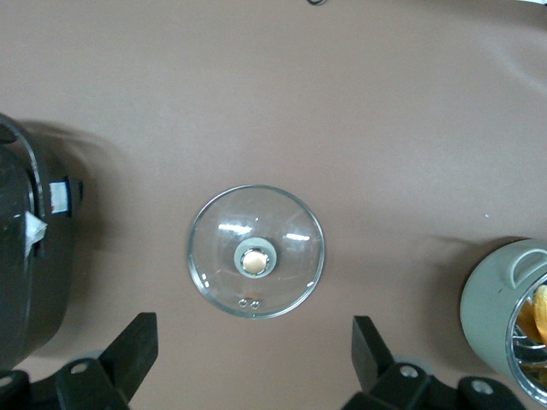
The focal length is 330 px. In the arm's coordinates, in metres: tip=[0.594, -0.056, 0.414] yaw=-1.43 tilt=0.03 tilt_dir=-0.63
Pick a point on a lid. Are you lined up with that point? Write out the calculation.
Lid: pixel (257, 243)
Spot straight below the gripper: (265, 229)
Gap right in the image ≈ -0.014 m
Gap up in the image ≈ -0.024 m
Image right, in the arm's axes = (cos(yaw), sin(yaw)) = (cos(-1.43), sin(-1.43)) = (0.140, -0.990)
Image up, in the arm's axes = (-sin(yaw), cos(yaw)) = (0.990, 0.140)
Move = gap right · image right + gap up · image up = -0.014 · (0.140, -0.990) + (-0.024) · (0.990, 0.140) = (-0.026, 0.011) m
New position = tip + move = (0.594, -0.056) + (-0.026, 0.011) = (0.568, -0.045) m
Distance to move = √((-0.026)² + 0.011²) = 0.028 m
Lined up (within 0.02 m)? 0.028 ≥ 0.02, so no
